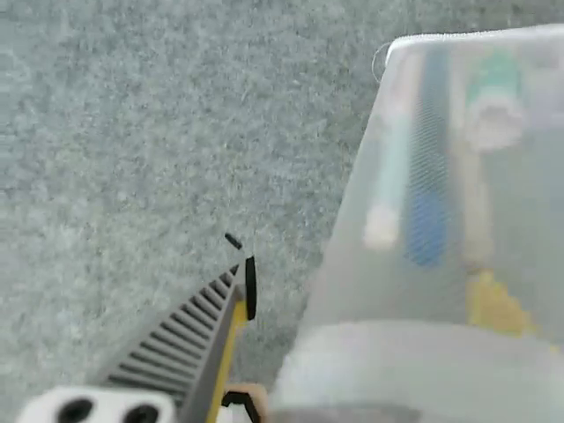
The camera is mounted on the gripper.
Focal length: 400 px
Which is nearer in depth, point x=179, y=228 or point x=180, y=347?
point x=180, y=347
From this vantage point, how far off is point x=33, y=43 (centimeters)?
21.0
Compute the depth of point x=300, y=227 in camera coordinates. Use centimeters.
24.2
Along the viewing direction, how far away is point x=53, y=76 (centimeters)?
21.4
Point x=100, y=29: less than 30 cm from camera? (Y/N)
Y
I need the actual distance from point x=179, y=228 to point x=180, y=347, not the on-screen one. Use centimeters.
14.5
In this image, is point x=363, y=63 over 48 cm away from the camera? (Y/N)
N
